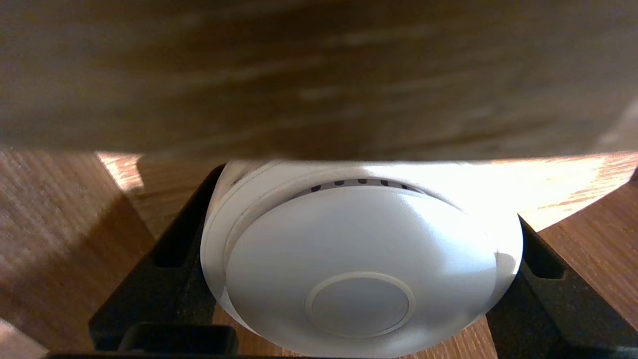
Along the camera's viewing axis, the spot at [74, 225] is 114 mm out.
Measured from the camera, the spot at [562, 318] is 68 mm away.
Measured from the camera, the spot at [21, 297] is 95 mm away.
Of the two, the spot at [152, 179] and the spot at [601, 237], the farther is the spot at [601, 237].
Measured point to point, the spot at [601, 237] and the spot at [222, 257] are 187 mm apart.
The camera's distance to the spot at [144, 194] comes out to 137 mm.
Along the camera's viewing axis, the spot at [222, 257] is 81 mm out.
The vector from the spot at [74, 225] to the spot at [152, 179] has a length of 31 mm.
